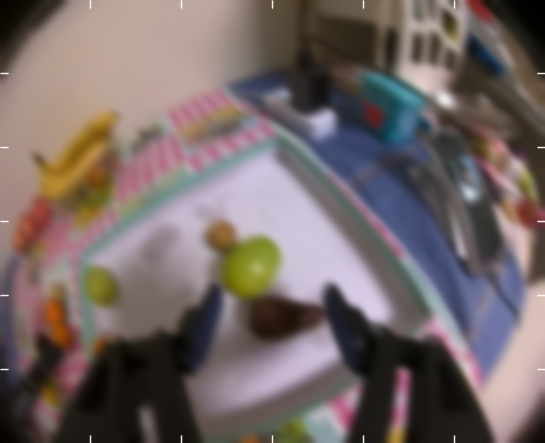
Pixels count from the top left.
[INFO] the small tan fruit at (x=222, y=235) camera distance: 176mm
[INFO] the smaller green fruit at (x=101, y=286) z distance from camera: 155mm
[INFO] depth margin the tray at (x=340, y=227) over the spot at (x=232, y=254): 36mm
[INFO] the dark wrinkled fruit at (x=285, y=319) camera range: 133mm
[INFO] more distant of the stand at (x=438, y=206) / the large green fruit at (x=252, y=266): the stand
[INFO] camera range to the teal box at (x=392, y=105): 196mm
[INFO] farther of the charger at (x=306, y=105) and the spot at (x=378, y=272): the charger at (x=306, y=105)
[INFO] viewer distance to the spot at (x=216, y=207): 217mm
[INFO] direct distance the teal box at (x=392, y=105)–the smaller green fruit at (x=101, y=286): 394mm
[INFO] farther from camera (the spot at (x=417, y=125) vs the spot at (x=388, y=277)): the spot at (x=417, y=125)
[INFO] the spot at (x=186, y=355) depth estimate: 62mm
